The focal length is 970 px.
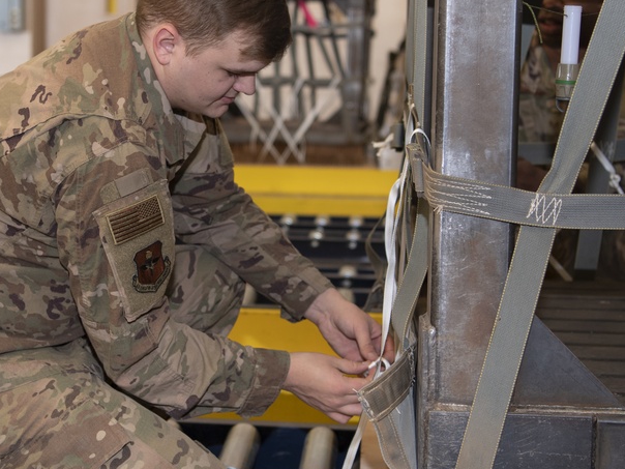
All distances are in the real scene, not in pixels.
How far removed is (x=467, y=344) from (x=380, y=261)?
28.3 inches

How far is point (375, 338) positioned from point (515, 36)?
3.10 feet

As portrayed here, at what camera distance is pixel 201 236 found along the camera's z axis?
2.42 meters

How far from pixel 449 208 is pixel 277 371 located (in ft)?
2.00

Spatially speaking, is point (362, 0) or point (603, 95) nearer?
point (603, 95)

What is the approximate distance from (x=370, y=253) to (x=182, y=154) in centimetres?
50

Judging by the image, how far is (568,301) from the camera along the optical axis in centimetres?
230

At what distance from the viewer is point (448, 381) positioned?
1.60 meters

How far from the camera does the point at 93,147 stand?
1.75m

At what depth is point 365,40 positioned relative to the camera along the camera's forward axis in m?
7.12

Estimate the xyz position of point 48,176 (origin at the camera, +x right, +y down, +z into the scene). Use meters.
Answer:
(-0.48, -0.10, 1.76)

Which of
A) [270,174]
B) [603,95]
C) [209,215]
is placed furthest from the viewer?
[270,174]

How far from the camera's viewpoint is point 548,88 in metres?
3.37

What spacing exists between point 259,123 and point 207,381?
216 inches

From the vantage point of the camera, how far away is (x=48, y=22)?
1033 centimetres

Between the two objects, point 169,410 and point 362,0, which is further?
point 362,0

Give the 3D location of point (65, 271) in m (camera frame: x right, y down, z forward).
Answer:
(-0.49, 0.07, 1.95)

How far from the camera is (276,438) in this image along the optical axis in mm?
2488

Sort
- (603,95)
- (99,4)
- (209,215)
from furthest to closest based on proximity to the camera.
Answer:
(99,4)
(209,215)
(603,95)

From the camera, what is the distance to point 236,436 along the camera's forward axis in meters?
2.41

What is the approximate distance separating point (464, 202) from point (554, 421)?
395 millimetres

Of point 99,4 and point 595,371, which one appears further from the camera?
point 99,4

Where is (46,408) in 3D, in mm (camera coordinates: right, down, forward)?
(-503, 328, 1846)
